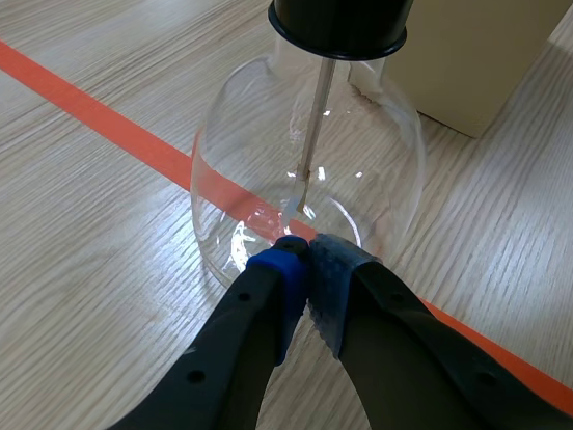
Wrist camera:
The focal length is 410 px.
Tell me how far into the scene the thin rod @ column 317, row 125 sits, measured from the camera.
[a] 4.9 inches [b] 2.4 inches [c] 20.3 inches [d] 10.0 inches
a
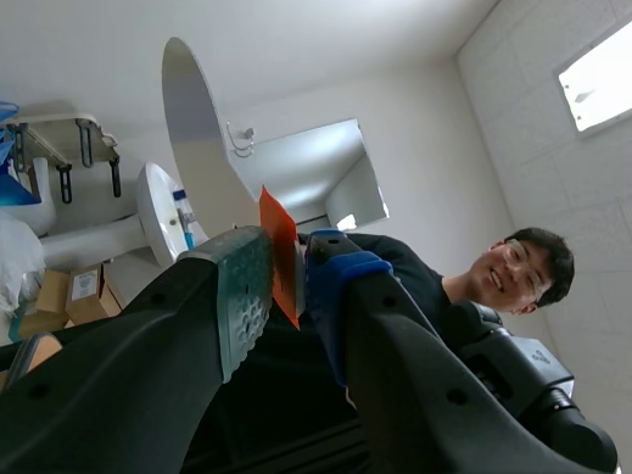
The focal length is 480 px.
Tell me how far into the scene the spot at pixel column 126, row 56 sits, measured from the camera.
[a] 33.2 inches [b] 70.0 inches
b
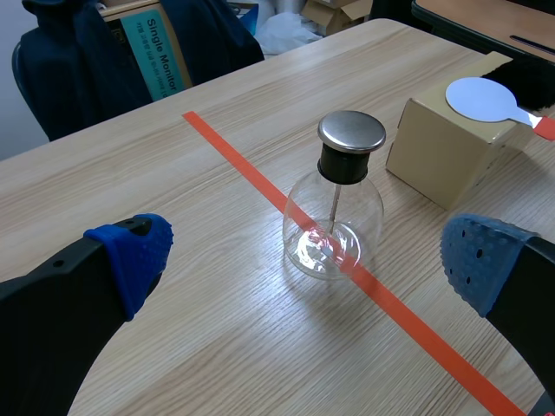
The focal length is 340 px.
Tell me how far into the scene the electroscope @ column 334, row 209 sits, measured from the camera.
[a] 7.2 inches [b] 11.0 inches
b
